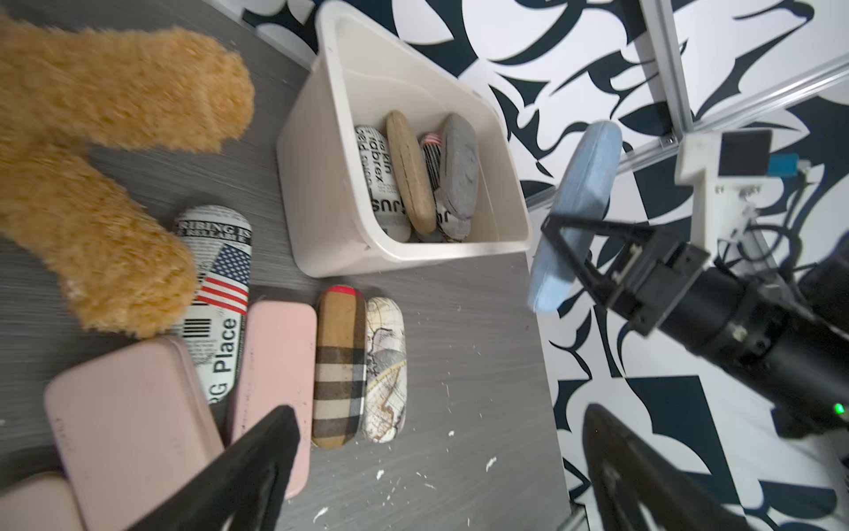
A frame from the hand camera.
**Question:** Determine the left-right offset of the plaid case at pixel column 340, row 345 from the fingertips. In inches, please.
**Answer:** Should be 3.9 in left.

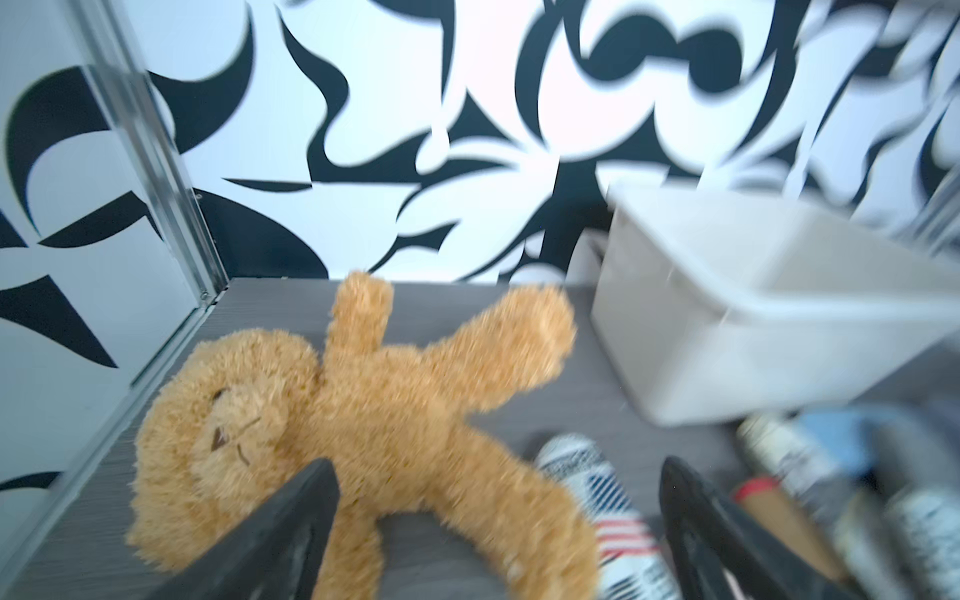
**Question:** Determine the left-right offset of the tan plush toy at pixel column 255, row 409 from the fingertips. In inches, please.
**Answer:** Should be 5.6 in left.

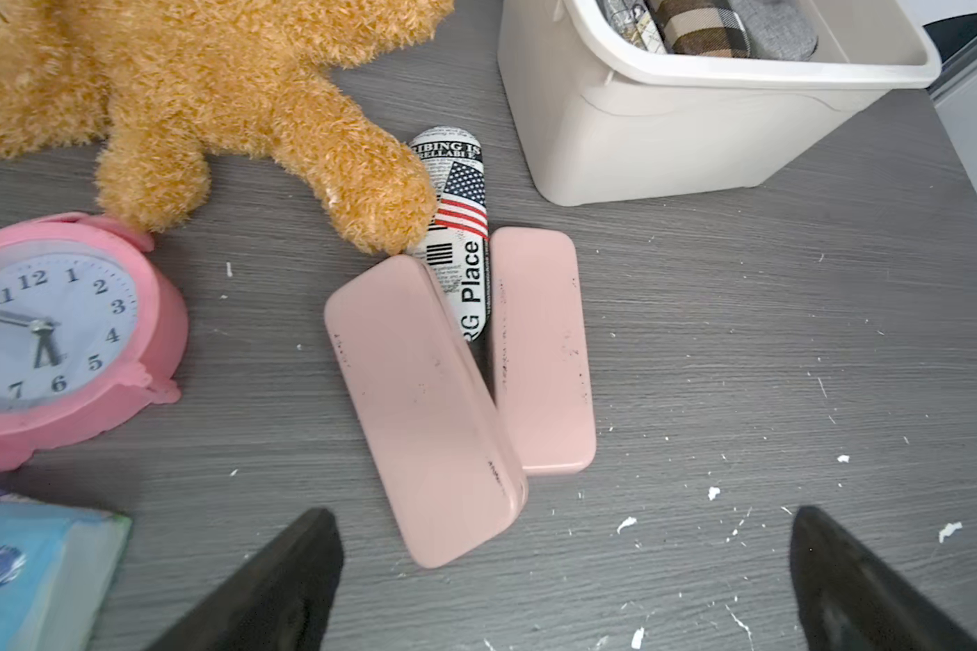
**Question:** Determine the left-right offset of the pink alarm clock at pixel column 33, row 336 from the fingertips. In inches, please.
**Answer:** Should be 10.0 in left.

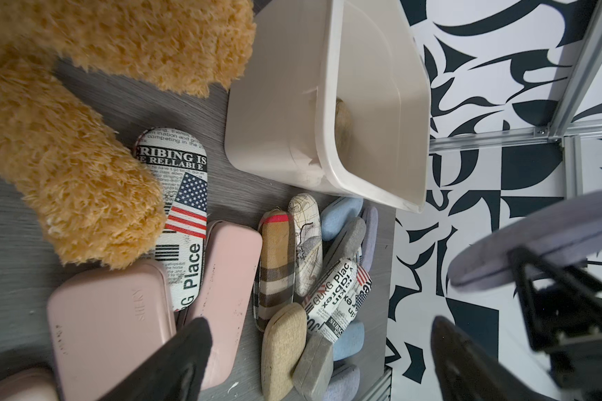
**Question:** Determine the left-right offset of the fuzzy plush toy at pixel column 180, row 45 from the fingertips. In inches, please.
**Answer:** Should be 2.9 in left.

